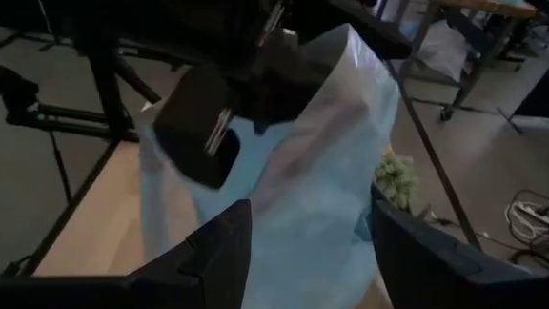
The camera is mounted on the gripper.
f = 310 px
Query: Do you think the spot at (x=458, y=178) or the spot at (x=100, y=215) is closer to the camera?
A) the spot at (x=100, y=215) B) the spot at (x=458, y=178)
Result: A) the spot at (x=100, y=215)
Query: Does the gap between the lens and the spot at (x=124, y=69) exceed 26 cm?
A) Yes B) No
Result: A) Yes
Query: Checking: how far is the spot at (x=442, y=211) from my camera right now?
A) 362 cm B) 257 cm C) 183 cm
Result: C) 183 cm
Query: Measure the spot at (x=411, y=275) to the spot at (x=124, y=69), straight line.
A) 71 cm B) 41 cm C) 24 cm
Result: A) 71 cm
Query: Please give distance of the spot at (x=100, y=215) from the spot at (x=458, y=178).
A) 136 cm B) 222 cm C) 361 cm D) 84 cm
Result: B) 222 cm
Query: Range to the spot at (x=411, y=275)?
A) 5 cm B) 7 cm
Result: B) 7 cm
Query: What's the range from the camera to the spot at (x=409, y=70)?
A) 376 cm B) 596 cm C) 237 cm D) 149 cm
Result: C) 237 cm
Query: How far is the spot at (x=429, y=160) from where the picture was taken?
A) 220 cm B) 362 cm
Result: A) 220 cm
